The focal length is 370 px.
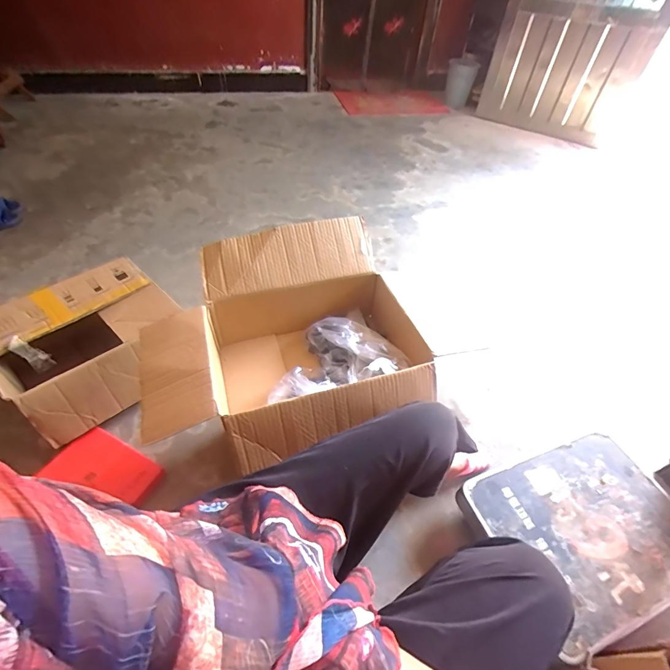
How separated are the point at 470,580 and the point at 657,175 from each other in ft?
8.25

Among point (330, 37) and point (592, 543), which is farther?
point (330, 37)

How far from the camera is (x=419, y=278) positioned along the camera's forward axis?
1.45 metres

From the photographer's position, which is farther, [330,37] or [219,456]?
[330,37]

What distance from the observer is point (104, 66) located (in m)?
1.89

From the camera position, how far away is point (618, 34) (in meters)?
1.88

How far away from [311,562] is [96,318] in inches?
35.91

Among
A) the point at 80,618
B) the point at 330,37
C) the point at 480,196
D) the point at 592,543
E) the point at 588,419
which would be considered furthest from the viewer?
the point at 330,37

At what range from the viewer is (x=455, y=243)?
1.56 m

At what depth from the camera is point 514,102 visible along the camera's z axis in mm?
2258

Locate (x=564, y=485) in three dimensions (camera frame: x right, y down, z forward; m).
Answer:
(0.487, 0.320, 0.787)

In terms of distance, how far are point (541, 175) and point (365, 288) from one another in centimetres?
165.3

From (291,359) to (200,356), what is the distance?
0.740 feet

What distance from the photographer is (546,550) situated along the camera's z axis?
704 millimetres

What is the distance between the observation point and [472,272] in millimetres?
1505

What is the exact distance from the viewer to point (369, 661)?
267 mm

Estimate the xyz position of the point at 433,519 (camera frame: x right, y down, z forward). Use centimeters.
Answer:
(22.0, 41.3, 82.7)

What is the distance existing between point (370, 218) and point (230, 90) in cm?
153.7

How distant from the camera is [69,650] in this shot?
6.30 inches

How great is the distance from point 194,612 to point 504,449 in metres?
0.92

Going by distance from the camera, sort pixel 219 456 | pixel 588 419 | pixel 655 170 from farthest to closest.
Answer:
pixel 655 170 > pixel 588 419 > pixel 219 456

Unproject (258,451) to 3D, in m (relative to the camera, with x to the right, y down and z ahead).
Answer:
(-0.130, 0.198, 0.631)

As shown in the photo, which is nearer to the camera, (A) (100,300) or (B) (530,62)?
(A) (100,300)
